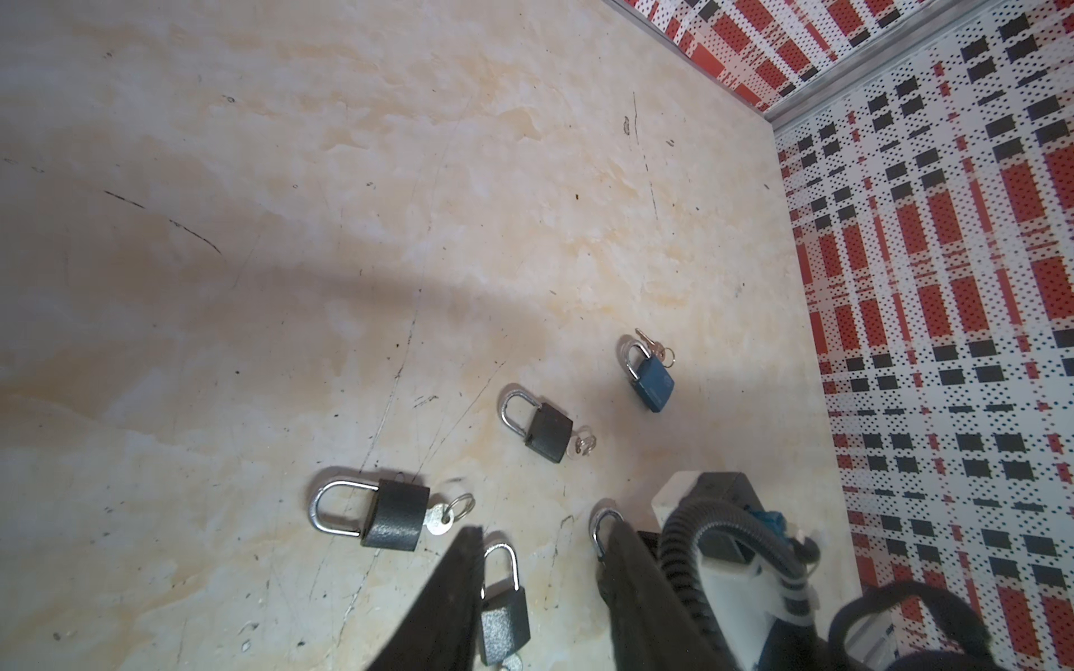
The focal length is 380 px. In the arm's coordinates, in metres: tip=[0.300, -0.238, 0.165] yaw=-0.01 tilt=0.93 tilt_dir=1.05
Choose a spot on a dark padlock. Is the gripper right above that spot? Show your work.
Dark padlock: pixel (393, 523)
Going straight down, the gripper lands at: (398, 501)
Error right in the picture ≈ -0.001 m
Error up in the picture ≈ -0.010 m
Picture right, in the arm's axes = (cos(yaw), sin(yaw)) = (cos(-0.01), sin(-0.01)) = (1.000, -0.010)
Picture up, in the arm's axes = (-sin(yaw), cos(yaw)) = (0.010, 1.000)
Move = error right × picture right + error up × picture up = -0.001 × (1.000, -0.010) + (-0.010) × (0.010, 1.000) = (-0.001, -0.010) m
New position = tip + move = (0.300, -0.238) + (-0.001, -0.010) = (0.299, -0.248) m
Distance to move = √((-0.001)² + (-0.010)²) = 0.010 m
Lined up (within 0.02 m)? 0.010 < 0.02, so yes
